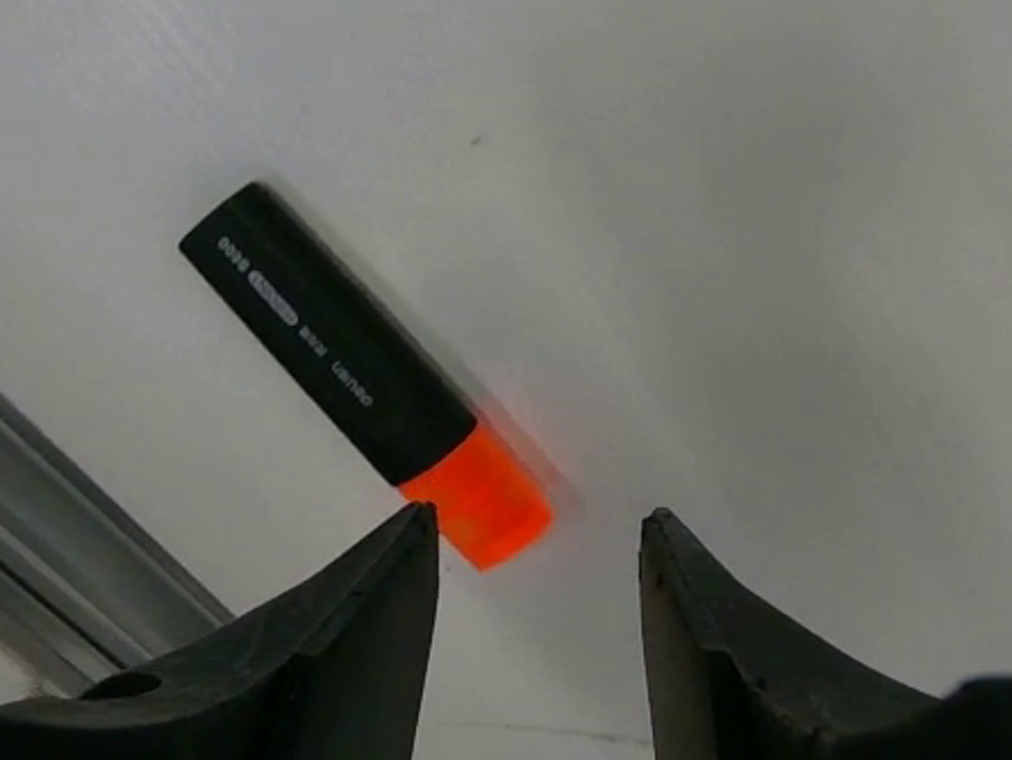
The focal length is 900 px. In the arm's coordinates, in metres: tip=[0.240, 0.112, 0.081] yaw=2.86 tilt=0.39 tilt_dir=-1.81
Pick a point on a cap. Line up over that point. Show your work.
Cap: pixel (492, 506)
Spot straight below the gripper: (552, 353)
Offset right in the picture ≈ -0.014 m
Offset up in the picture ≈ -0.034 m
Picture right, in the arm's axes = (cos(yaw), sin(yaw)) = (cos(2.86), sin(2.86)) = (-0.961, 0.278)
Picture up, in the arm's axes = (-sin(yaw), cos(yaw)) = (-0.278, -0.961)
Move = offset right · picture right + offset up · picture up = -0.014 · (-0.961, 0.278) + (-0.034) · (-0.278, -0.961) = (0.023, 0.029) m
New position = tip + move = (0.240, 0.112) + (0.023, 0.029) = (0.263, 0.141) m
Distance to move = √(0.023² + 0.029²) = 0.037 m
Lined up before the move (within 0.02 m)? 0.037 ≥ 0.02, so no
